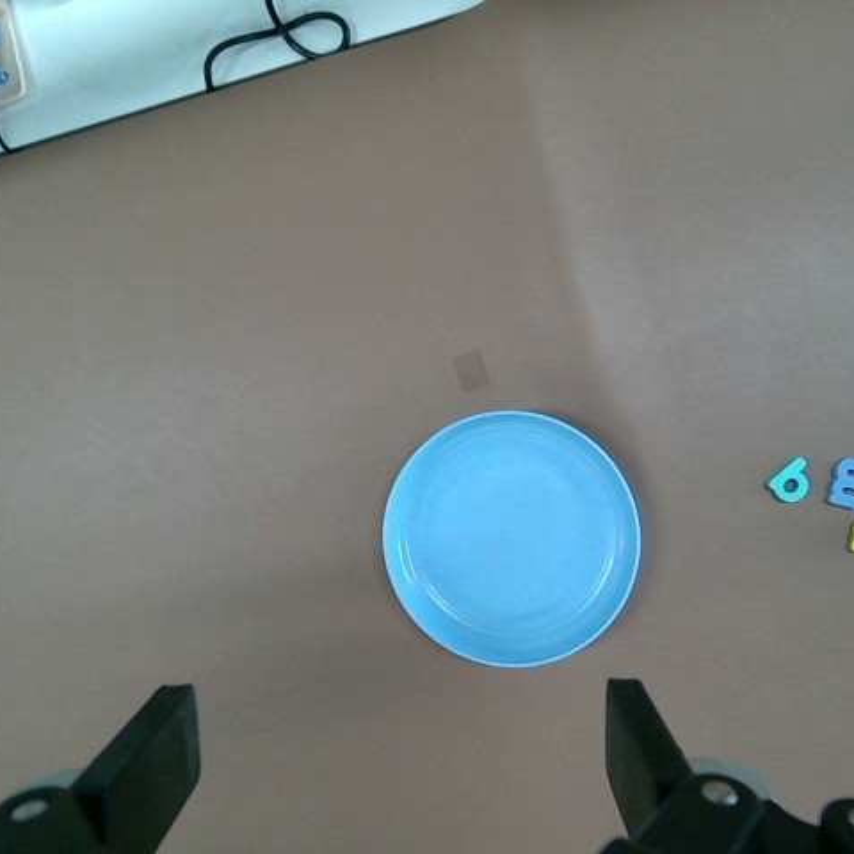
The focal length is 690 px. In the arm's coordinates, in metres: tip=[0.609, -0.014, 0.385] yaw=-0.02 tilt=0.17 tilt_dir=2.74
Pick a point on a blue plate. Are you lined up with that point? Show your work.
Blue plate: pixel (511, 529)
Where the gripper would land: (515, 500)
Offset right in the picture ≈ -0.004 m
Offset up in the picture ≈ -0.023 m
Picture right, in the arm's axes = (cos(yaw), sin(yaw)) = (cos(-0.02), sin(-0.02)) = (1.000, -0.020)
Picture up, in the arm's axes = (-sin(yaw), cos(yaw)) = (0.020, 1.000)
Move = offset right × picture right + offset up × picture up = -0.004 × (1.000, -0.020) + (-0.023) × (0.020, 1.000) = (-0.004, -0.023) m
Target = tip + move = (0.609, -0.014) + (-0.004, -0.023) = (0.605, -0.037) m
Distance to move = √((-0.004)² + (-0.023)²) = 0.023 m
Lined up (within 0.02 m)? 0.023 ≥ 0.02, so no
